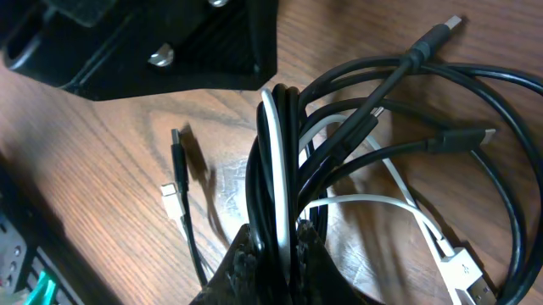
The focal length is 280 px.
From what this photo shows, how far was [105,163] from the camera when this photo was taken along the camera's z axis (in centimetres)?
24.4

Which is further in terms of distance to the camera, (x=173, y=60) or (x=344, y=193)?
(x=344, y=193)

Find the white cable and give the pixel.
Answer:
(277,161)

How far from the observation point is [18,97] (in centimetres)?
30.9

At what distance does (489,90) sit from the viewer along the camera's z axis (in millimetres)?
117

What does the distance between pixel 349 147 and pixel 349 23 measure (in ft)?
0.278

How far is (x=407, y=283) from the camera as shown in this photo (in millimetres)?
141

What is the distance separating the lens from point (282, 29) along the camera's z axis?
0.166 meters

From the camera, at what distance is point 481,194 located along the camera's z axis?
126 mm

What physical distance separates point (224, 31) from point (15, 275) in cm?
33.2

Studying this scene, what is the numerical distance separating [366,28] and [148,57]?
11.9cm

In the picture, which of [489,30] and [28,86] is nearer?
[489,30]

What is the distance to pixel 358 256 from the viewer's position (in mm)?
151

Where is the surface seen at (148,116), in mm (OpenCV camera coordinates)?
(-95, -28, 218)

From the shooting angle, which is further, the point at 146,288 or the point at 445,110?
the point at 146,288

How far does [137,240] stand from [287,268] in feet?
0.669

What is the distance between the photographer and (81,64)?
0.060 m

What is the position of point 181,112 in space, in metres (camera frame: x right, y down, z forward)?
(-0.064, -0.029, 0.202)
